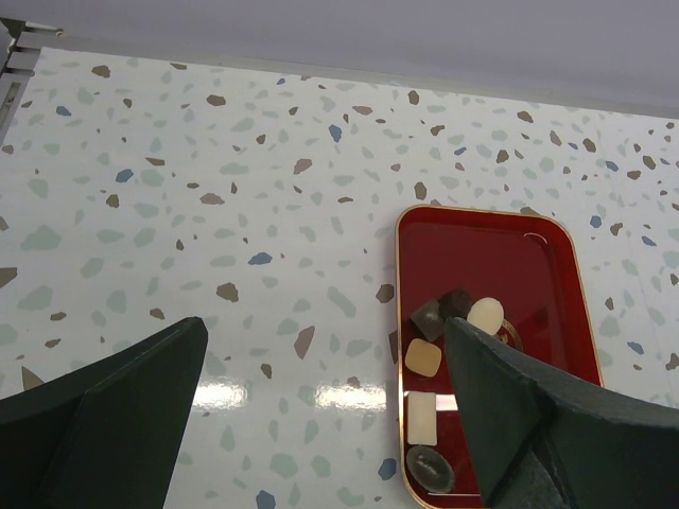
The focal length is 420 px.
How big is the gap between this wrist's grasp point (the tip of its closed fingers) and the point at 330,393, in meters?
0.186

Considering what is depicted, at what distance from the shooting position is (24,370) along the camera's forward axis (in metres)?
0.293

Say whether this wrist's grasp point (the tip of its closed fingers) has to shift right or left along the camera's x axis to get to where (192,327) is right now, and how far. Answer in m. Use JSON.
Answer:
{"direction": "left", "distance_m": 0.042}

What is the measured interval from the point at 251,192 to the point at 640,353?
37.7cm

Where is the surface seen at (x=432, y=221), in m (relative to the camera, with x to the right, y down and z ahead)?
(0.080, -0.034, 0.387)

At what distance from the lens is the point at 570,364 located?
1.146 feet

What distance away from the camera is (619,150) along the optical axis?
0.460 meters

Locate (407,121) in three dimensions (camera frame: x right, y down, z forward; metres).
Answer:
(0.065, -0.144, 0.435)

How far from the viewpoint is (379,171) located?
404mm

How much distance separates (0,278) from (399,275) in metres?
0.313

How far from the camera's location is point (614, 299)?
0.382 meters

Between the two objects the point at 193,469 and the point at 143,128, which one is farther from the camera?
the point at 143,128

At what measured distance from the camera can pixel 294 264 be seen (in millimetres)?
354

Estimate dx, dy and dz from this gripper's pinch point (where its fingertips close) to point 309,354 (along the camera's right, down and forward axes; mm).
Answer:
(-21, 52, 177)

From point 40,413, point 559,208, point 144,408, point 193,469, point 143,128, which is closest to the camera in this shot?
point 40,413

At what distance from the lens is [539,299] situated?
0.372 m

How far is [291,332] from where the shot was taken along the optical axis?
0.330 meters

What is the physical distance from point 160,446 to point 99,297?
255mm

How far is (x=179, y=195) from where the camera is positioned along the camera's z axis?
36.5cm

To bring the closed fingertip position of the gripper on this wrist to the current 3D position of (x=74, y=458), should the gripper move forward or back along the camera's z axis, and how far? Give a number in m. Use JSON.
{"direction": "back", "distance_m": 0.073}

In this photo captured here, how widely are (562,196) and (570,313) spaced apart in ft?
0.424

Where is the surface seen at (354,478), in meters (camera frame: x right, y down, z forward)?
(0.006, 0.159, 0.295)

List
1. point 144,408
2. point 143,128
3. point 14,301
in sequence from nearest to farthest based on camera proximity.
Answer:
point 144,408, point 14,301, point 143,128

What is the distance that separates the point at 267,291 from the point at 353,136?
183 mm

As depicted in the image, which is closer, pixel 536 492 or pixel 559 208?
pixel 536 492

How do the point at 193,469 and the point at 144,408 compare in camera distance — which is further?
the point at 193,469

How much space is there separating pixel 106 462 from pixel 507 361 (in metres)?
0.092
